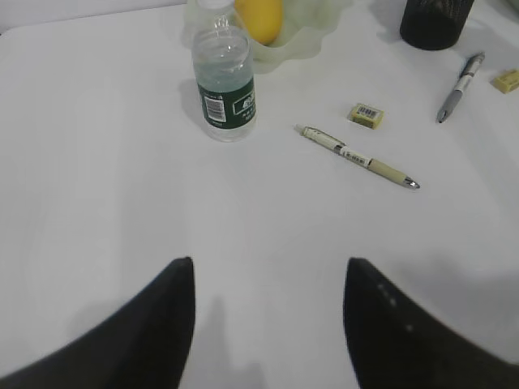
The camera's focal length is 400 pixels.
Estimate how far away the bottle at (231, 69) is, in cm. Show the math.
True size ≈ 5.6 cm
Edges: (194, 72), (252, 68)
Size in the image = √((252 − 194)² + (72 − 68)²) = 58 px
Depth = focal length × true size ÷ size in the image = 400 × 5.6 ÷ 58 = 38.6 cm
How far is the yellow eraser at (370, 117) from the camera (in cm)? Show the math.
True size ≈ 3.5 cm
Edges: (352, 110), (380, 121)
Size in the image = √((380 − 352)² + (121 − 110)²) = 30 px
Depth = focal length × true size ÷ size in the image = 400 × 3.5 ÷ 30 = 46.7 cm
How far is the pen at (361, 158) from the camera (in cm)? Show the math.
True size ≈ 14.9 cm
Edges: (296, 125), (418, 188)
Size in the image = √((418 − 296)² + (188 − 125)²) = 137 px
Depth = focal length × true size ÷ size in the image = 400 × 14.9 ÷ 137 = 43.5 cm
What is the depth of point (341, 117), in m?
0.470
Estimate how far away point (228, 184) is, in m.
0.420
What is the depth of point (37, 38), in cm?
58.5
